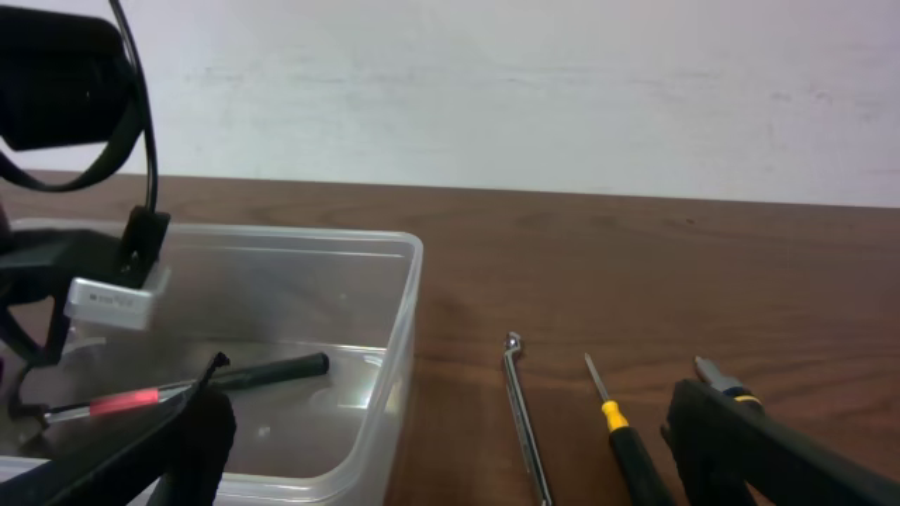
Someone directly behind the camera, looking where it looks, wants to face the container seen at (279, 294). Should they turn right or left?
Left.
Is a left pan the correct fix for the container seen at (279, 294) being off-centre?
Yes.
To blur out the fat black-and-yellow screwdriver seen at (641, 471) for privacy, which half of the image should I blur, right or left?
Right.
After a horizontal flip (left swapped with right), which half of the image would the fat black-and-yellow screwdriver seen at (641, 471) be in, right or left?
Left.
